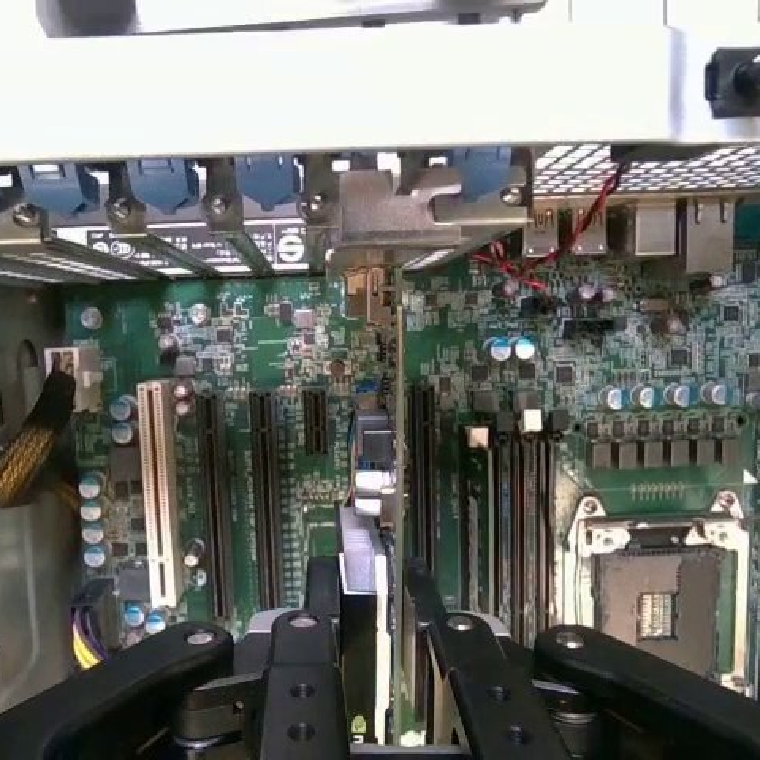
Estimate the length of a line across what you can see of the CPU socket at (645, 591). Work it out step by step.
Actual size ≈ 7.9 cm
Opposite edges: (558, 591), (748, 591)
Size in pixels = 748 − 558 = 190 px
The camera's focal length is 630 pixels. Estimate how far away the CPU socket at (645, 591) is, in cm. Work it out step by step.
Depth = focal length × actual size ÷ size in pixels = 630 × 7.9 ÷ 190 = 26.2 cm
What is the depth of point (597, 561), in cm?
24.9
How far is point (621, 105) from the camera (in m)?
0.088
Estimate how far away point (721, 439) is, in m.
0.242
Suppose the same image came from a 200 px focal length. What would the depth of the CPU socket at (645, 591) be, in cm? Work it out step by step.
Depth = focal length × actual size ÷ size in pixels = 200 × 7.9 ÷ 190 = 8.3 cm
